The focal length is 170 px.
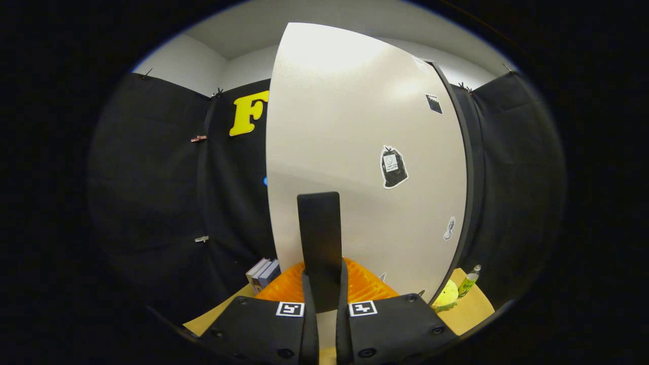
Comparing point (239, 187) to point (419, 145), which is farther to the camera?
point (239, 187)

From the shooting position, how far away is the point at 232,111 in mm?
820

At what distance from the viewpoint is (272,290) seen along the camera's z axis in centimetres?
8.5

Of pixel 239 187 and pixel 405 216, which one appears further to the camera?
pixel 239 187

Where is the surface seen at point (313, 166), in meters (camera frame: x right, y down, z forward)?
(-0.013, -0.022, 0.139)

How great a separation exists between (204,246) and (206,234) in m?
0.09

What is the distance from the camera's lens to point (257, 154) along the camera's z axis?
32.17 inches

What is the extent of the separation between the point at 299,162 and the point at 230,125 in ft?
3.23

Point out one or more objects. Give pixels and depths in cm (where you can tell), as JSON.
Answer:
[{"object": "yellow-green soft ball", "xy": [446, 297]}, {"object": "flat black handle", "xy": [319, 228], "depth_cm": 10.8}, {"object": "dark strip", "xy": [474, 177]}, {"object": "tan tabletop", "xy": [474, 308]}, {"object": "white shoe cabinet door", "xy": [354, 152], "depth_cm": 14.2}, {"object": "small green bottle", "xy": [471, 279]}]

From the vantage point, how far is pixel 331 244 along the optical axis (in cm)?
11.0

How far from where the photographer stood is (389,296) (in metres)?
0.07

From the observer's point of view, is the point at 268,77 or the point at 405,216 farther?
the point at 268,77

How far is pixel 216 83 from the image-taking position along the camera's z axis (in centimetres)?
85.0

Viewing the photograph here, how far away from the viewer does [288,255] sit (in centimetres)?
13.9

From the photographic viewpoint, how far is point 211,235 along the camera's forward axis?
77.4 cm

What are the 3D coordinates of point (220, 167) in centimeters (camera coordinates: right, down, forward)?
(-62.6, -14.7, 81.1)

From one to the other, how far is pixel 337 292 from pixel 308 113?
17.8 cm

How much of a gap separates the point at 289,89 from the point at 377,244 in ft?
0.64
